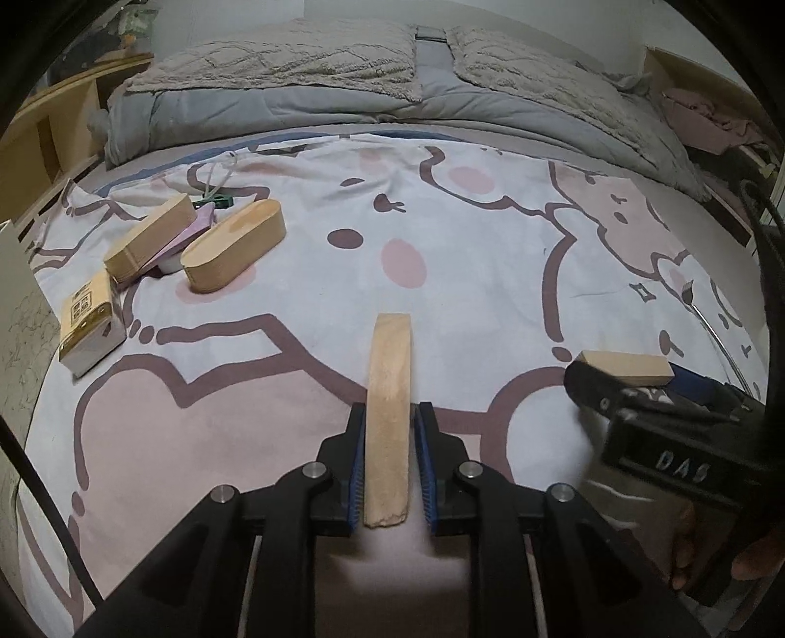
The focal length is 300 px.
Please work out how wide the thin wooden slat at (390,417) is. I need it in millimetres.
17 millimetres, roughly.

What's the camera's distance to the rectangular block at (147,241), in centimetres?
It's roughly 16 centimetres from the lens.

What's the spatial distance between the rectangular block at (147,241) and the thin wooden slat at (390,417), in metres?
My estimate is 0.21 metres.

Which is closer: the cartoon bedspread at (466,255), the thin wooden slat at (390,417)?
I'd say the thin wooden slat.

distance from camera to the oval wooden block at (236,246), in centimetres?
It's roughly 17 centimetres from the lens.

